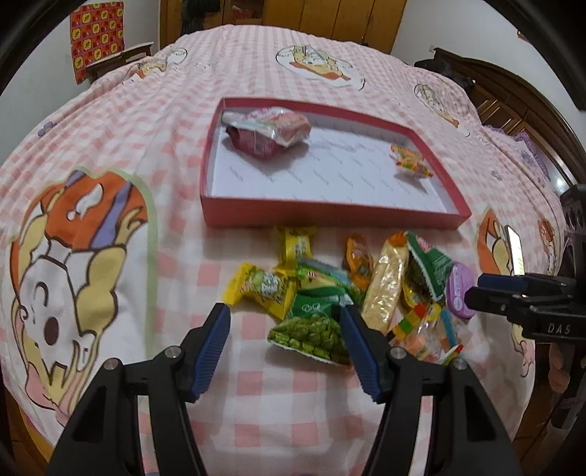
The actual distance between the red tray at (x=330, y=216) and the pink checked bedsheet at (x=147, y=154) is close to 177 mm.
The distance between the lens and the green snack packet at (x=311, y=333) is 119 mm.
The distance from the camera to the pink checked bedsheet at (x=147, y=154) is 170 mm.
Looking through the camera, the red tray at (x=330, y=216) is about 165 mm away.
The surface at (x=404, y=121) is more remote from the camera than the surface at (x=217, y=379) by 257 mm.
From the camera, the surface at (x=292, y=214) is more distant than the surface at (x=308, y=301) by 29 mm.
